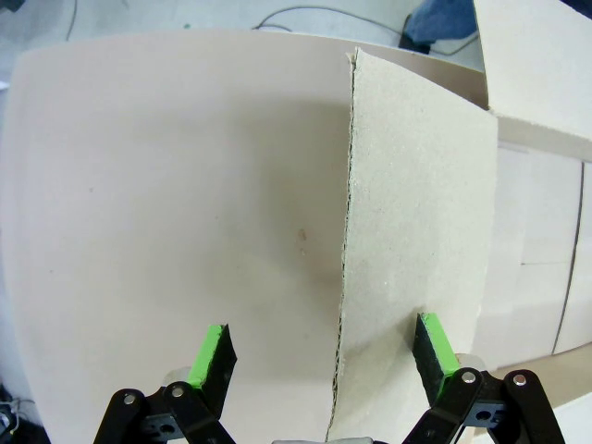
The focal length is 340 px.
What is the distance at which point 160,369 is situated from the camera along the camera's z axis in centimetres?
28.8

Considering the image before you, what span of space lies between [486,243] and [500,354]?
0.735ft

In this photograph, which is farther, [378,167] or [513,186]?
[513,186]

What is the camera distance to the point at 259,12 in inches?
42.17

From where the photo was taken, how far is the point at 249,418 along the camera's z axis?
0.988ft

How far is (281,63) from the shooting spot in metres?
0.258

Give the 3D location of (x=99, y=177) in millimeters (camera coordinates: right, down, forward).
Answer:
(-174, -44, 260)

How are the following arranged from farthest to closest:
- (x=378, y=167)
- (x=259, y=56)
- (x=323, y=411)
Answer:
(x=323, y=411)
(x=259, y=56)
(x=378, y=167)

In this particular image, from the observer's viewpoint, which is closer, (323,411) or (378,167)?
(378,167)

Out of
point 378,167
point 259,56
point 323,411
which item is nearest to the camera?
point 378,167

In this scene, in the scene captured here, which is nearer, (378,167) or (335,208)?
(378,167)

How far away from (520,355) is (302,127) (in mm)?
353

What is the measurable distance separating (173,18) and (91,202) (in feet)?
3.727

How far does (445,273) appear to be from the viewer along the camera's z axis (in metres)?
0.160

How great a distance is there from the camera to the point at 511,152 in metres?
0.278

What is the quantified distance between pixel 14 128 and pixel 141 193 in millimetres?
175

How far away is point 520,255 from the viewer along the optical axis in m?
0.294

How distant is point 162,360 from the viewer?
28.7 cm

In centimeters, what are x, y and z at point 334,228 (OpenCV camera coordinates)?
(3.2, 0.1, 27.9)

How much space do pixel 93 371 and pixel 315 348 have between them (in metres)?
0.234

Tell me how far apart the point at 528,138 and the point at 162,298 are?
1.156ft

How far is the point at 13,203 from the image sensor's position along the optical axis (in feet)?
0.840

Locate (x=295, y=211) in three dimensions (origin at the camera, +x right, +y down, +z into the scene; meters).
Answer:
(0.000, -0.013, 0.276)
